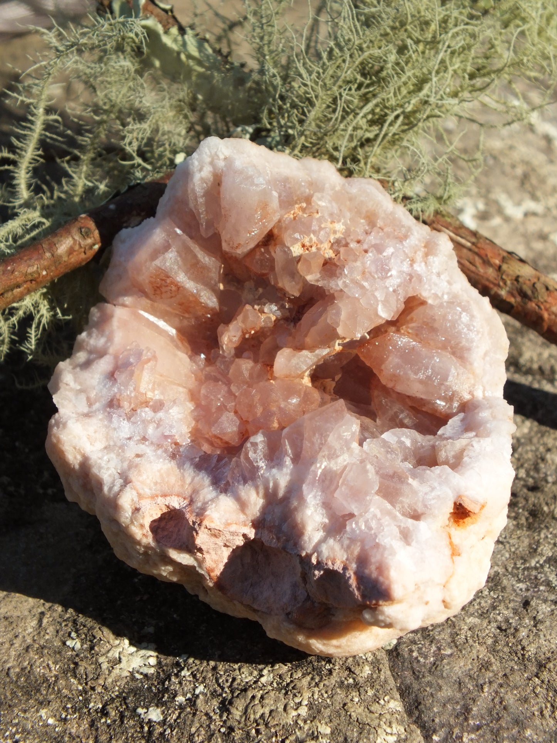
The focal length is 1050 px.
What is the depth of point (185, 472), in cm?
19.3
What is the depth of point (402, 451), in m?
0.192
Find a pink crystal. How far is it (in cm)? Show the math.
Location: (292, 405)
Edges: (173, 178), (407, 628)
Size in the image = sqrt((407 - 173)^2 + (628 - 178)^2) = 507 px
Physical size ≈ 9.5 cm
Depth = focal length * physical size / size in the image = 1050 * 9.5 / 507 = 19.7 cm
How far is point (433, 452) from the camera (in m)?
0.192
